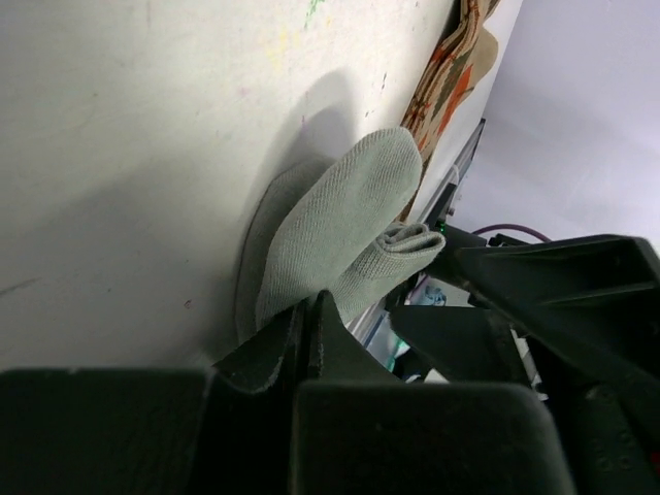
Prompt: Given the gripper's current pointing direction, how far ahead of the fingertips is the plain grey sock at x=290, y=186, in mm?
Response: Roughly 9 mm.

